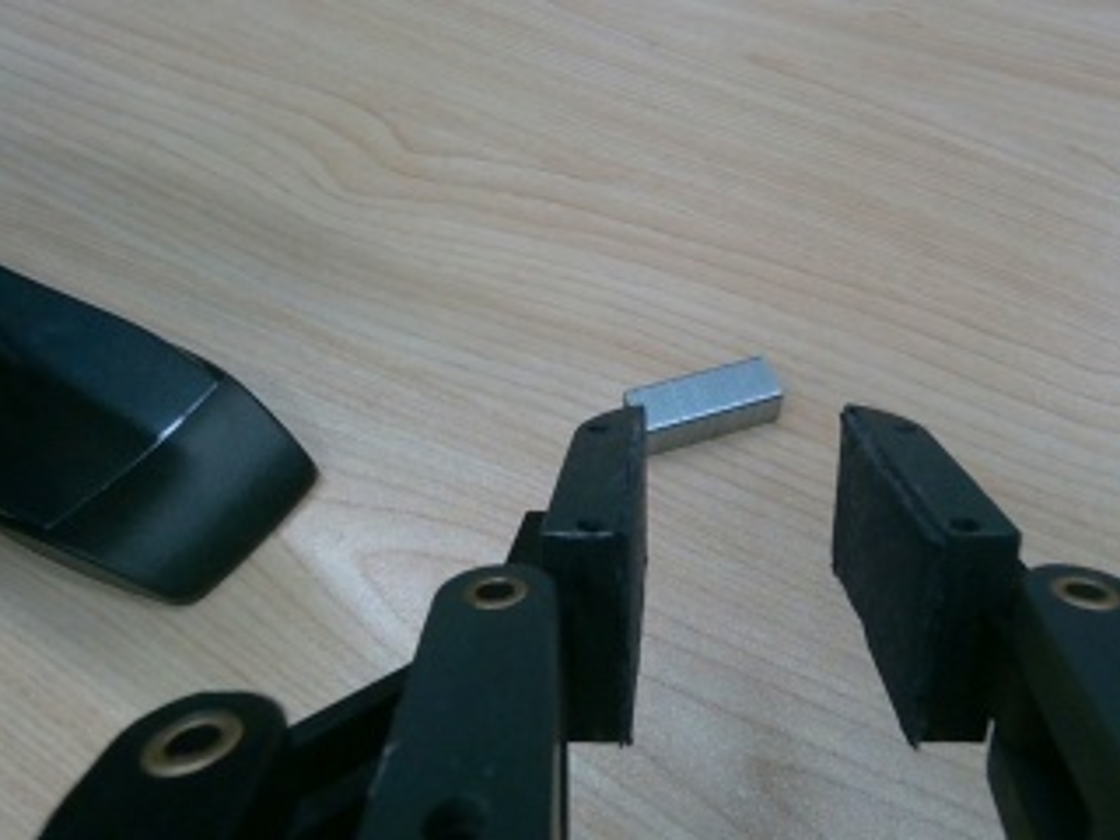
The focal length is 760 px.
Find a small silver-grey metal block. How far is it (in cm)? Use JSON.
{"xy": [701, 400], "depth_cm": 17.3}
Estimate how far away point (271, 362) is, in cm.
18.9
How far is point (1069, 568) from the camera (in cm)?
7.2
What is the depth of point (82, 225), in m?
0.216
